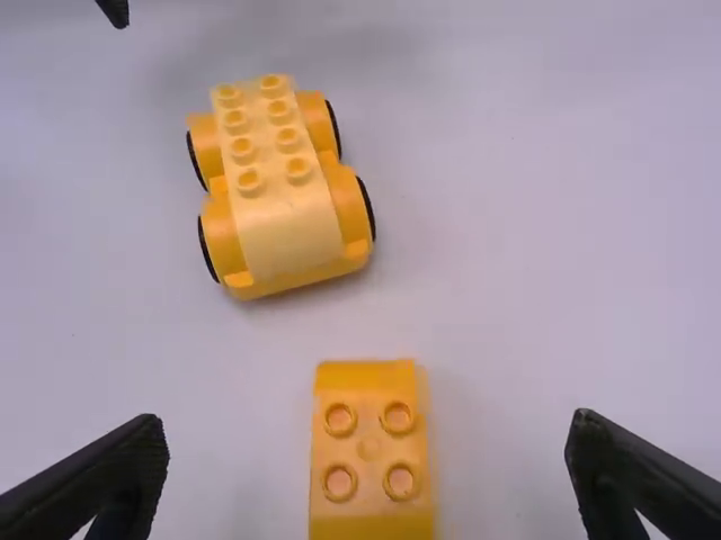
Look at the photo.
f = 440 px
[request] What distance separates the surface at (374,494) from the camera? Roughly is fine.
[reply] about 4 inches
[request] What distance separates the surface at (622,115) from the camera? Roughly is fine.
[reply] about 9 inches
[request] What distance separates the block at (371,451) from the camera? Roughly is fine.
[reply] about 5 inches
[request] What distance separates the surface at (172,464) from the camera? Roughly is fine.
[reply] about 5 inches
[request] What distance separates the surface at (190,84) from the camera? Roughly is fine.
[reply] about 10 inches
